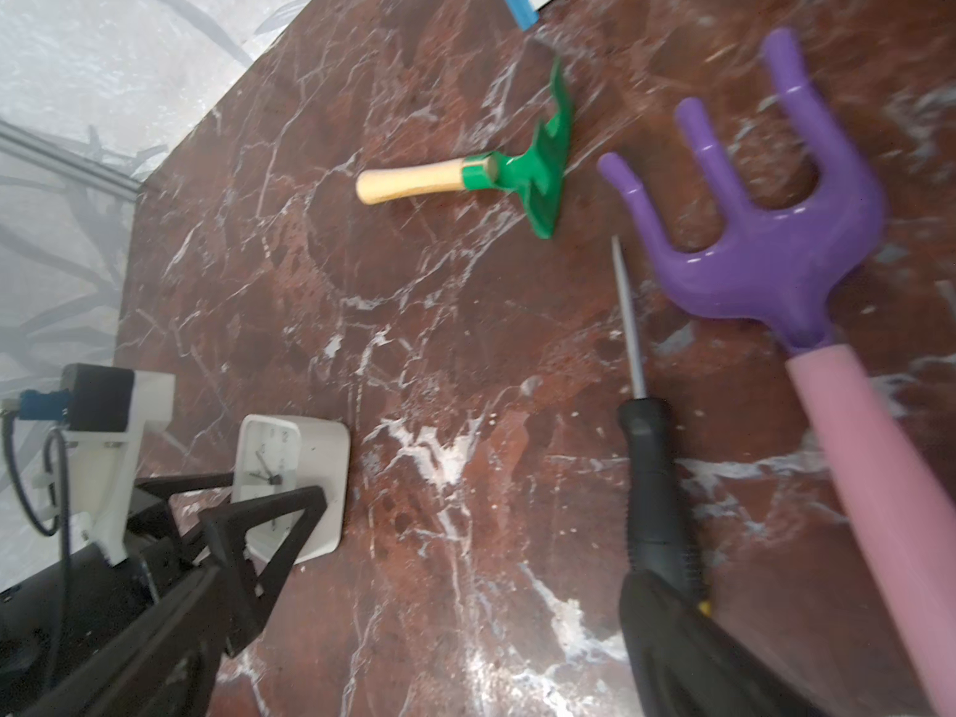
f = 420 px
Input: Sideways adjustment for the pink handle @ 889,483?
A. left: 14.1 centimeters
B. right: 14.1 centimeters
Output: B
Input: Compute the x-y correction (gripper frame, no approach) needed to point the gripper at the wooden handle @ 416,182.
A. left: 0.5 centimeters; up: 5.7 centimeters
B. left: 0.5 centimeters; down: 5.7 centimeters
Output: A
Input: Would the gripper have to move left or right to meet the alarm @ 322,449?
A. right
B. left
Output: B
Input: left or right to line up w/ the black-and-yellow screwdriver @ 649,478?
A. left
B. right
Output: B
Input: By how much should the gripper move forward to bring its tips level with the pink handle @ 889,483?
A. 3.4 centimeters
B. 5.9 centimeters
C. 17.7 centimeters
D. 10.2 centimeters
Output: A
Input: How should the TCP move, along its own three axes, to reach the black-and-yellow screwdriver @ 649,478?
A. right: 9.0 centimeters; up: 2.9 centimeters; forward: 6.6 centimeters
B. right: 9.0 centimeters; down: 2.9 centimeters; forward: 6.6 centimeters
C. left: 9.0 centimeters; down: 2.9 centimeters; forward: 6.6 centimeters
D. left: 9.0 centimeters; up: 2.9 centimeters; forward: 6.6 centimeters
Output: B
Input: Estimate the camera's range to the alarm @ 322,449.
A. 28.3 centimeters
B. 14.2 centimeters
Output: A
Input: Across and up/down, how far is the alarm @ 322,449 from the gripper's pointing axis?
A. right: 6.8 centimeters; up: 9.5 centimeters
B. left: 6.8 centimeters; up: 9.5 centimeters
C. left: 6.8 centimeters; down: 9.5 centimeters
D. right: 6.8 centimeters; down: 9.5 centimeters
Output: C
